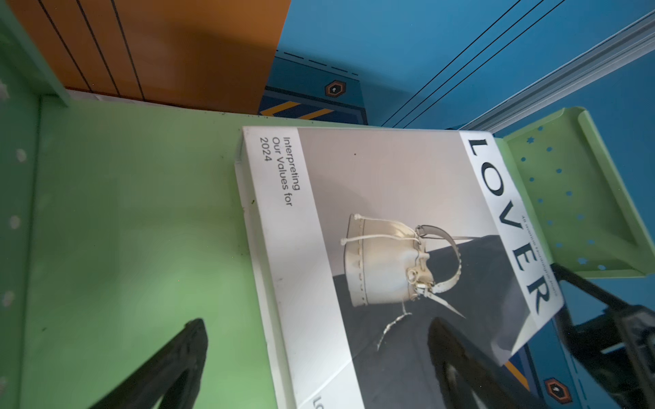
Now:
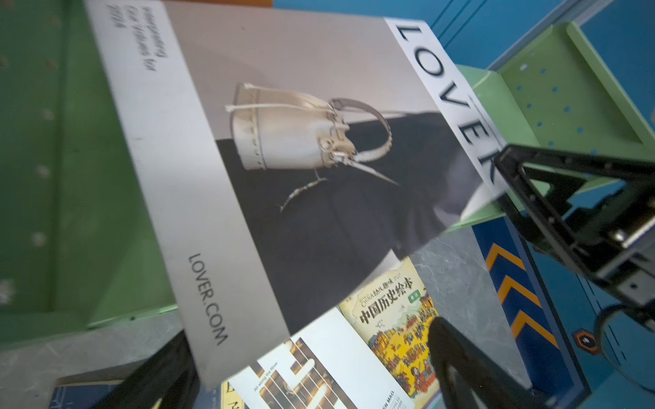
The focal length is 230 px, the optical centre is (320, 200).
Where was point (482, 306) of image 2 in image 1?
hidden
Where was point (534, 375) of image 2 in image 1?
out of view
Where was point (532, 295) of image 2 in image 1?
hidden
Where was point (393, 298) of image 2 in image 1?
hidden
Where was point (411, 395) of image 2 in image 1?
out of view
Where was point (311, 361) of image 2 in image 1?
out of view
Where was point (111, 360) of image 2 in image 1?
out of view
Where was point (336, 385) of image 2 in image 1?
out of view
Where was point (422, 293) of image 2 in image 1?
hidden
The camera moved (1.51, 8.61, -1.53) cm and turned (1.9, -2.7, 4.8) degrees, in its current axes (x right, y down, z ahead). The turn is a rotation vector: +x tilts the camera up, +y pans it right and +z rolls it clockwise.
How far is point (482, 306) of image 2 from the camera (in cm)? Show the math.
In image 1: hidden, so can't triangulate
Depth ~ 55.1 cm
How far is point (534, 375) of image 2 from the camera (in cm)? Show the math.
In image 1: out of view, so can't triangulate
Depth ~ 57.0 cm
